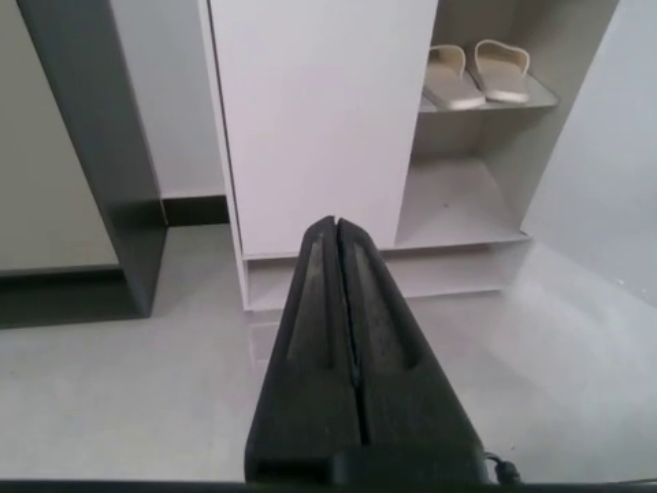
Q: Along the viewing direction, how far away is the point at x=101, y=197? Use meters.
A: Roughly 0.594 m from the viewpoint.
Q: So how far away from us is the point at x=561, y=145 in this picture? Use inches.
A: The depth is 25.7 in.
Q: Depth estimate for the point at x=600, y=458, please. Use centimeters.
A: The point at x=600, y=458 sits about 65.7 cm away.
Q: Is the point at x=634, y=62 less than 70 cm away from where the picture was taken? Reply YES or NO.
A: YES
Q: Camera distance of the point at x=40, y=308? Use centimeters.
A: I'd say 72.9 cm.
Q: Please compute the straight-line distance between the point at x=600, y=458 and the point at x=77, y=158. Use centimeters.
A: Straight line: 82.7 cm.
